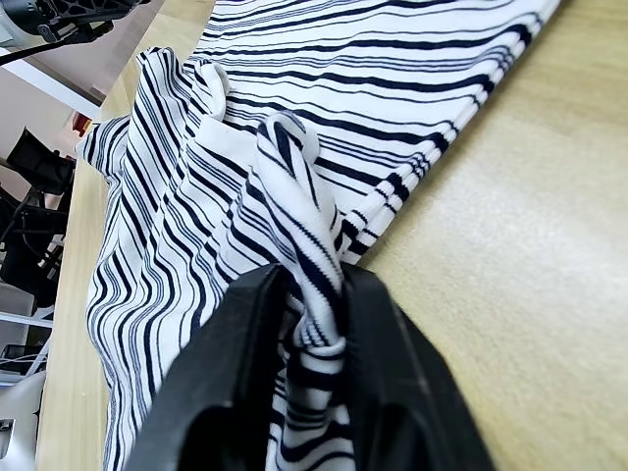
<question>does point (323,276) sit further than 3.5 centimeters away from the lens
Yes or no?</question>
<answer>Yes</answer>
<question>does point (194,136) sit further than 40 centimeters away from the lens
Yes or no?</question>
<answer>No</answer>
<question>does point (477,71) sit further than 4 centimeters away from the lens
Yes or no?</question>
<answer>Yes</answer>
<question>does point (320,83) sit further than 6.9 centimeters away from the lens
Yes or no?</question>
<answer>Yes</answer>
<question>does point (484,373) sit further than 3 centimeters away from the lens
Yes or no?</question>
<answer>Yes</answer>
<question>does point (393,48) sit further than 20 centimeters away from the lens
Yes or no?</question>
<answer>No</answer>
